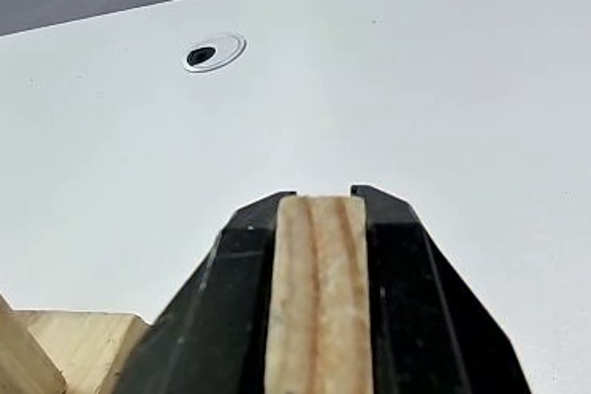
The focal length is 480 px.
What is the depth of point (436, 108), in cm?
27.2
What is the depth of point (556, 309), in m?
0.183
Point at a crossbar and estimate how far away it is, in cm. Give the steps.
Pixel: (314, 344)
Edges: (265, 363), (371, 363)
Span in the image = 371 - 265 = 106 px
Physical span ~ 1.3 cm
Distance from the camera = focal length * physical span / span in the image = 480 * 1.3 / 106 = 5.9 cm
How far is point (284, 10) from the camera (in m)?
0.388
